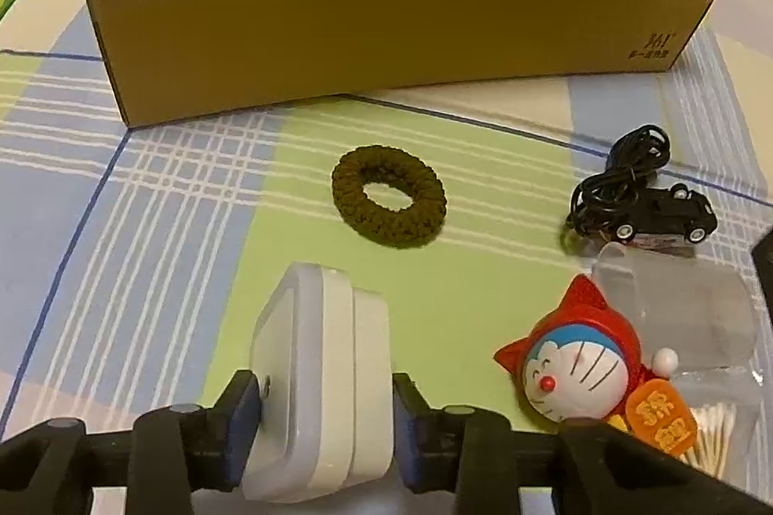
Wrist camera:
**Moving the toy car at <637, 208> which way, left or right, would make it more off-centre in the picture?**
right

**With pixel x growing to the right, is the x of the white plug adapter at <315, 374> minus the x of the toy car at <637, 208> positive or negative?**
negative

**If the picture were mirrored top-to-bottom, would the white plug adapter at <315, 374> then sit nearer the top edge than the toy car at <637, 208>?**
yes

